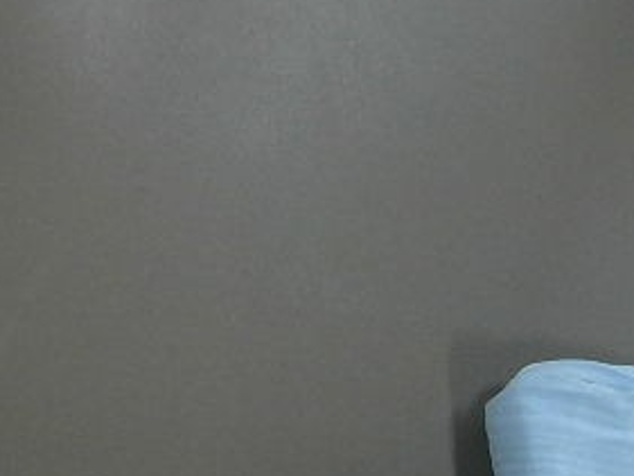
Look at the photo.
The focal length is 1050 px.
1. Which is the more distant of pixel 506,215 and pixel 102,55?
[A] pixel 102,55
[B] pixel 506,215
[B] pixel 506,215
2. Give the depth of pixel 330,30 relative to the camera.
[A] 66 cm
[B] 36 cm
[B] 36 cm
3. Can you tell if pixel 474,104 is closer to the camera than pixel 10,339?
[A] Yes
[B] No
[B] No
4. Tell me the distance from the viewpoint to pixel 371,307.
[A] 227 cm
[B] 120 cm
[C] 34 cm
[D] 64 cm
[C] 34 cm
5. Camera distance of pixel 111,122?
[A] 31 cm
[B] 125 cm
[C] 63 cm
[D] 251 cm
[A] 31 cm
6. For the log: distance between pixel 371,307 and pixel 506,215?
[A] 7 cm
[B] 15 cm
[A] 7 cm
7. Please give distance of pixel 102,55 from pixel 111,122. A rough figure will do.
2 cm
